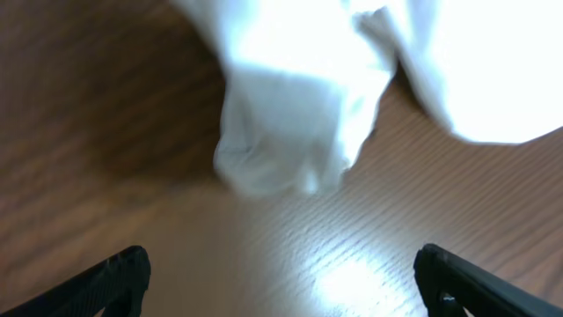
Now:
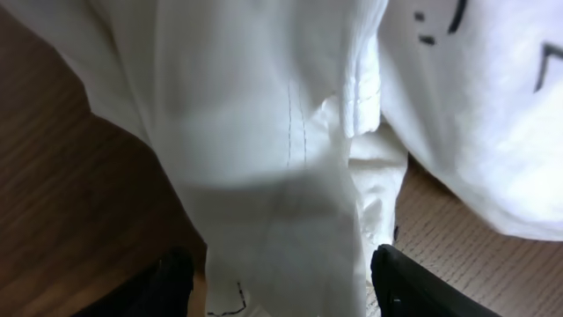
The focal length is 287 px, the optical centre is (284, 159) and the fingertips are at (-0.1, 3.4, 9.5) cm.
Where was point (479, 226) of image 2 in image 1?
[442, 138]
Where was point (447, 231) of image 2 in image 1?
[415, 138]
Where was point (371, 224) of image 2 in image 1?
[354, 115]
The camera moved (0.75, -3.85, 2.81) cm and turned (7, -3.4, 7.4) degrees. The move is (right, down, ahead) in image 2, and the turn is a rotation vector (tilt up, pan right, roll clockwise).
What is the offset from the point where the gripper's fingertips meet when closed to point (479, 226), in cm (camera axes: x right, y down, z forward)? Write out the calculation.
In image 1: (442, 138)
Lens distortion: small
Without the rotation = (442, 138) rotated by (-7, 3.4, -7.4) degrees = (462, 151)
Disparity in y = 151 − 226 = -75 px
Pixels from centre = 151 − 159 = -8 px
Depth = (focal length × move down − pixels from centre × move ahead) ÷ disparity = (287 × (-3.85) − (-8) × 2.81) ÷ (-75) = (-1104.95 − (-22.48)) ÷ (-75) = -1082.47 ÷ (-75) = 14.4 cm
Right of the camera ≈ 10.0 cm
Down from the camera ≈ 3.4 cm
From the fingertips = (right, down, depth) − fingertips = (10.0, 3.4, 14.4) − (-0.1, 3.4, 9.5) = (10.1, 0.0, 4.9) cm
Between the fingers? no
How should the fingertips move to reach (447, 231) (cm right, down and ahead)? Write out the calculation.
In image 1: (415, 138)
Lens distortion: small
Without the rotation = (415, 138) rotated by (-7, 3.4, -7.4) degrees = (434, 155)
Disparity in y = 155 − 231 = -76 px
Pixels from centre = 155 − 159 = -4 px
Depth = (focal length × move down − pixels from centre × move ahead) ÷ disparity = (287 × (-3.85) − (-4) × 2.81) ÷ (-76) = (-1104.95 − (-11.24)) ÷ (-76) = -1093.71 ÷ (-76) = 14.4 cm
Right of the camera = (x − centre x) × depth ÷ focal length = (447 − 284) × 14.4 ÷ 287 = 8.2 cm
Down from the camera = (y − centre y) × depth ÷ focal length = (231 − 159) × 14.4 ÷ 287 = 3.6 cm
From the fingertips = (right, down, depth) − fingertips = (8.2, 3.6, 14.4) − (-0.1, 3.4, 9.5) = (8.3, 0.2, 4.9) cm
Between the fingers? no
